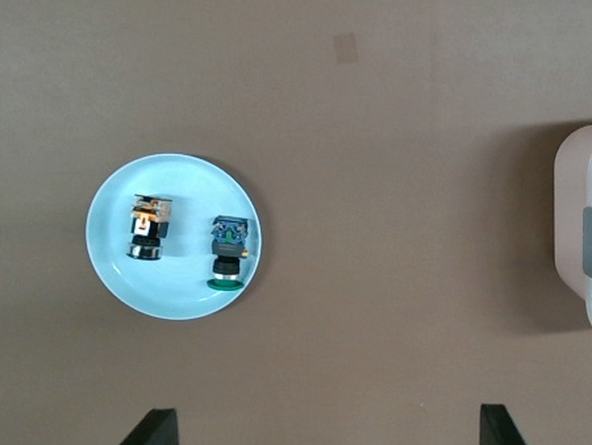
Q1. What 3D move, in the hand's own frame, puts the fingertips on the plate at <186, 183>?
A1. Left: 7 in, then up: 3 in, then forward: 16 in

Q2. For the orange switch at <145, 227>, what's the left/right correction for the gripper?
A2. Left: 9 in

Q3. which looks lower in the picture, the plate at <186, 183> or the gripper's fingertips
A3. The gripper's fingertips

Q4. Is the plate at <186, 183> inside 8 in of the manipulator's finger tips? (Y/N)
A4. N

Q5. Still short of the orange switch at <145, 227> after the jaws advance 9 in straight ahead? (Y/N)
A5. Y

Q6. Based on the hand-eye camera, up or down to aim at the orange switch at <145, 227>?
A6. Up

